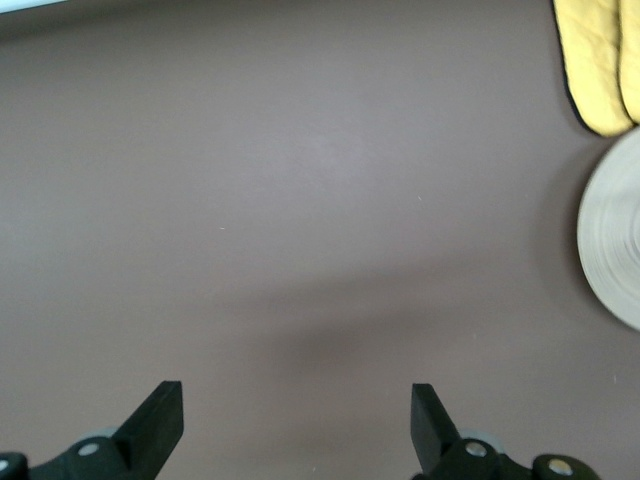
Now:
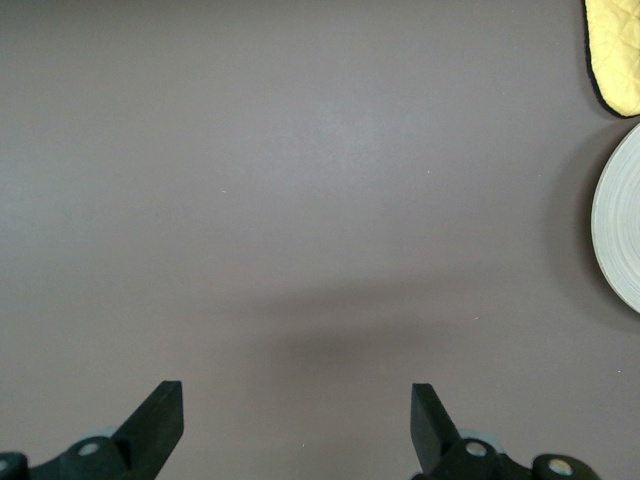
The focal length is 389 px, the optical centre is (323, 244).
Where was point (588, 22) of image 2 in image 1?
[563, 48]
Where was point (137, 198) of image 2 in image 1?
[137, 235]
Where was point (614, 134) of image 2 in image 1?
[595, 154]
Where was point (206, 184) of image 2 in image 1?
[204, 219]
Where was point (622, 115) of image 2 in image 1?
[602, 135]
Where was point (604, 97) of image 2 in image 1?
[583, 118]
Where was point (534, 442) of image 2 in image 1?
[535, 451]
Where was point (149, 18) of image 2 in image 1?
[141, 61]
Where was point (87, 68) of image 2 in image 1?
[82, 112]
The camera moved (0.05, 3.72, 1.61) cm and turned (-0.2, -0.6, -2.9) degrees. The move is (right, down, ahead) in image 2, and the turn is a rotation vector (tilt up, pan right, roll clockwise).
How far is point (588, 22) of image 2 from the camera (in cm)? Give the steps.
Same point in image 1: (563, 48)
Lens distortion: small
With the camera's turn undone = (563, 48) rotated by (0.2, 0.6, 2.9) degrees = (579, 58)
Shift in y = 58 - 22 = 36 px
Pixels from centre = 58 - 244 = -186 px
Depth = (focal length * move down - pixels from centre * move ahead) / shift = (389 * 3.72 - (-186) * 1.61) / 36 = (1447.08 - (-299.46)) / 36 = 1746.54 / 36 = 48.5 cm
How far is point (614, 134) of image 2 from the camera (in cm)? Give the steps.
Same point in image 1: (595, 154)
Lens distortion: small
With the camera's turn undone = (595, 154) rotated by (0.2, 0.6, 2.9) degrees = (606, 166)
Shift in y = 166 - 134 = 32 px
Pixels from centre = 166 - 244 = -78 px
Depth = (focal length * move down - pixels from centre * move ahead) / shift = (389 * 3.72 - (-78) * 1.61) / 32 = (1447.08 - (-125.58)) / 32 = 1572.66 / 32 = 49.1 cm
